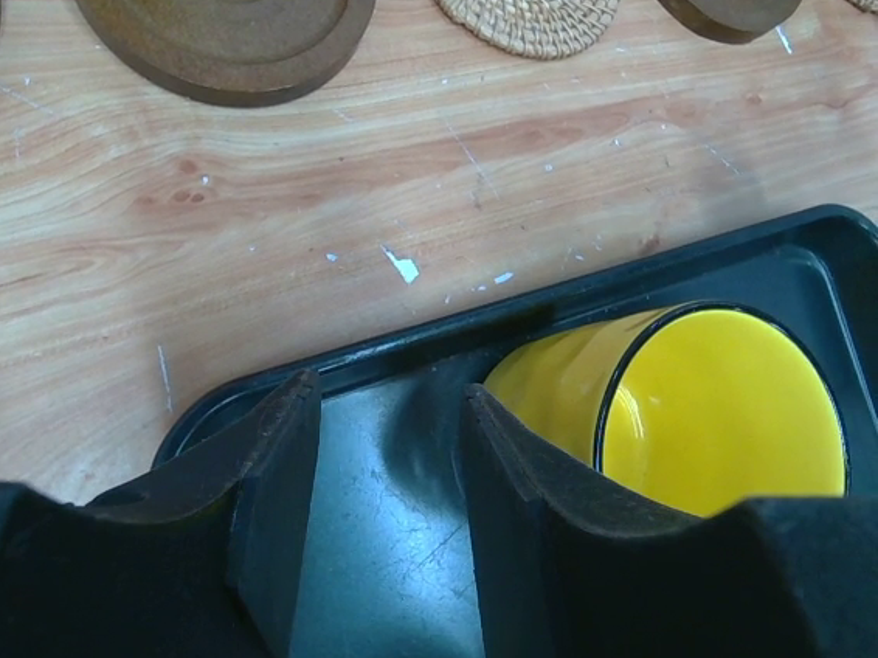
From which side should air be blown at the yellow mug to move it toward the photo's middle, right or left? Right
If the yellow mug were pushed a little toward the left edge of the frame, would it get farther from the centre? No
